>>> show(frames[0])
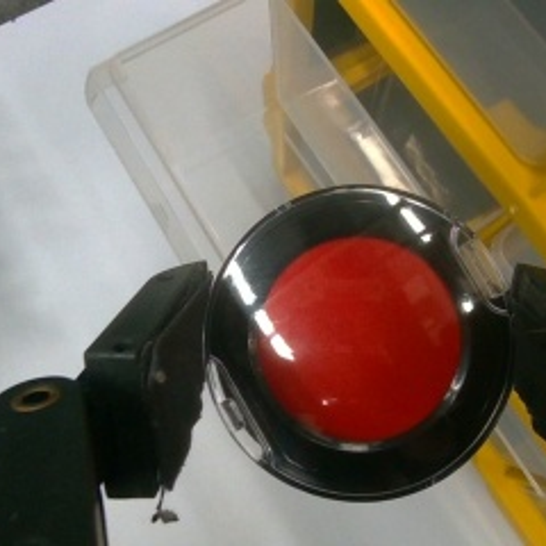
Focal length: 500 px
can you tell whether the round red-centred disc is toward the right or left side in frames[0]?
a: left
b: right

b

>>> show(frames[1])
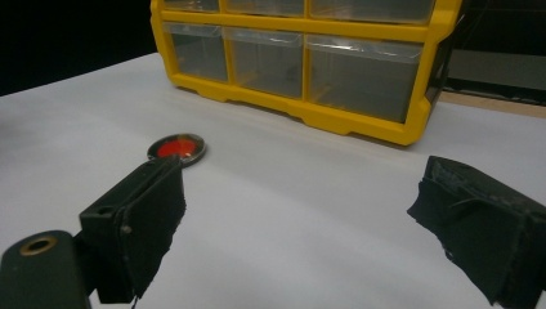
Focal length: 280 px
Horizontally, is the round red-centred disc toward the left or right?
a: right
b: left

b

